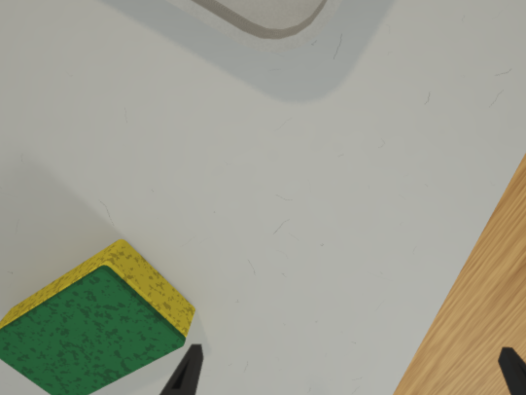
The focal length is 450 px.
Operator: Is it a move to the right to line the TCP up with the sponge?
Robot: no
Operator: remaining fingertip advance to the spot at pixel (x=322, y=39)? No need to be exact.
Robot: The spot at pixel (x=322, y=39): 123 mm.
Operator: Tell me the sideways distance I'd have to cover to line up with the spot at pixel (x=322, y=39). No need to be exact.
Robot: Roughly 7 mm left for the spot at pixel (x=322, y=39).
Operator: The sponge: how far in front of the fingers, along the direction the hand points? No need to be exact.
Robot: About 88 mm, forward only.
